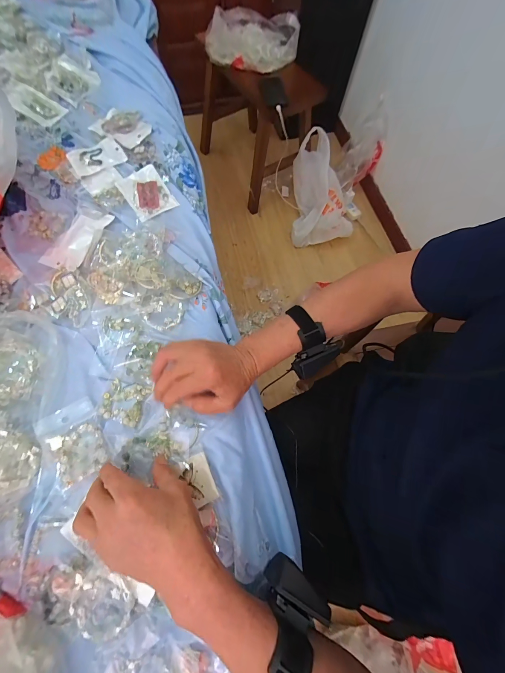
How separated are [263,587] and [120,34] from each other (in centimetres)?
107.5

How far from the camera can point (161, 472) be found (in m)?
0.290

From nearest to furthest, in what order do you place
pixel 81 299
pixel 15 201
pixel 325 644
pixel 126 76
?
pixel 325 644
pixel 81 299
pixel 15 201
pixel 126 76

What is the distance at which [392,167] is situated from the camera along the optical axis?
145.7cm

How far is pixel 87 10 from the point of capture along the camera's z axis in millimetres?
711

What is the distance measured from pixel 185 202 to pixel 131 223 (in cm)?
10.4

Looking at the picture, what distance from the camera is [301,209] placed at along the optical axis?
1.329m

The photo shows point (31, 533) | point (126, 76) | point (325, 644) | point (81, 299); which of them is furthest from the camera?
point (126, 76)

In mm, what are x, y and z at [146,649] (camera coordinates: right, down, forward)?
(-108, 317, 257)

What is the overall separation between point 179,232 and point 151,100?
13.67 inches

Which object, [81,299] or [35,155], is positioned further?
[35,155]

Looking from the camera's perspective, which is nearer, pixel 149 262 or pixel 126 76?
pixel 149 262

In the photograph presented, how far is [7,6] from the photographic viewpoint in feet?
2.201

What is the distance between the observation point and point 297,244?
4.375 feet

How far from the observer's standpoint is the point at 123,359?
375mm

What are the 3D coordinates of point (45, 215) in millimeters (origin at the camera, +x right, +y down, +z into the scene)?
(-372, -215, 472)

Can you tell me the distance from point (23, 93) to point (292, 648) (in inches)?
38.75

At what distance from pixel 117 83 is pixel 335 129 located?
1.274 metres

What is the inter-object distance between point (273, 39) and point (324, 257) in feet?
2.815

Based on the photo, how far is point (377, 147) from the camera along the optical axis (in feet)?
4.384

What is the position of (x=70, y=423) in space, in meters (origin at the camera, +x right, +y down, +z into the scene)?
(-0.235, 0.113, 0.332)

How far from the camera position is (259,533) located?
31.7cm

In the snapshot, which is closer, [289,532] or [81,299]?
[289,532]
